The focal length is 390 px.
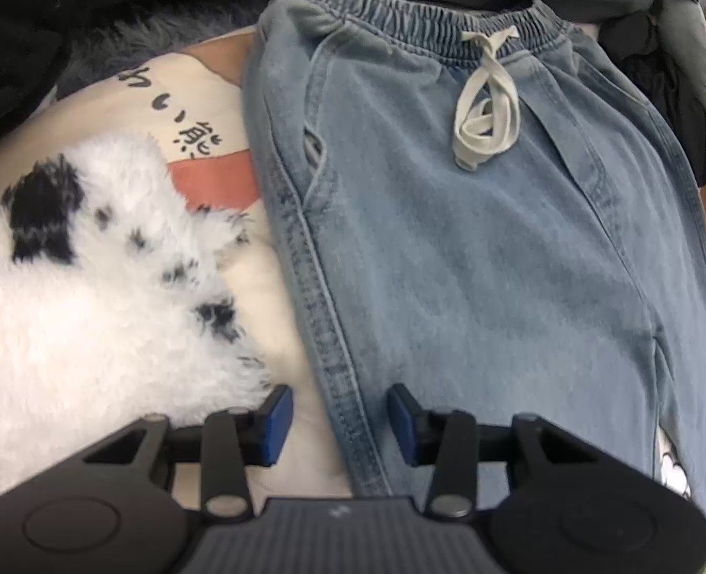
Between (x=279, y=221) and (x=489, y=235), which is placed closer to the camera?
(x=279, y=221)

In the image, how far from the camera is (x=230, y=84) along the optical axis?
18.6 centimetres

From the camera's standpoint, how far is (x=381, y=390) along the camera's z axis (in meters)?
0.163

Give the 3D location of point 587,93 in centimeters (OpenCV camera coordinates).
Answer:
(22.7, -18.9, 28.3)

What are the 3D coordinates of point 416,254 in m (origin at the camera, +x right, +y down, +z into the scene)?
(0.034, -0.017, 0.201)

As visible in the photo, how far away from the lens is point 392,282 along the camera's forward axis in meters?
0.190

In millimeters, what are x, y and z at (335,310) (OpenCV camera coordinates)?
(-8, 10, 162)

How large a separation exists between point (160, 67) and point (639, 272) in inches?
15.75

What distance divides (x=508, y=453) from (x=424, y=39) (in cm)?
25.7

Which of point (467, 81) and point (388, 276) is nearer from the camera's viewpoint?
point (388, 276)

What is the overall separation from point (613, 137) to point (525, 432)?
1.098 feet

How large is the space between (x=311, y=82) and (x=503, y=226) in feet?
0.467

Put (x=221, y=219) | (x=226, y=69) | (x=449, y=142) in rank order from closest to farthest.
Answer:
1. (x=221, y=219)
2. (x=226, y=69)
3. (x=449, y=142)

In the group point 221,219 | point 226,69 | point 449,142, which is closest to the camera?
point 221,219

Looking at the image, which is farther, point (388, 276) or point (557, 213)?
point (557, 213)

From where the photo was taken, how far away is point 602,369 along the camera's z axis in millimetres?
236

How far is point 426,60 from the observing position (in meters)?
0.223

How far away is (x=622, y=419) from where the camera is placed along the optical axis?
0.235 m

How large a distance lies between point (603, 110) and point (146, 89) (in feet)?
1.244

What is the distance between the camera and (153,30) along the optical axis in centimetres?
18.1

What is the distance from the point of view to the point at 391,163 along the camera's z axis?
0.204m

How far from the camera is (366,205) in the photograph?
0.637ft

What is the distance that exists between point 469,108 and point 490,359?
16.6 cm
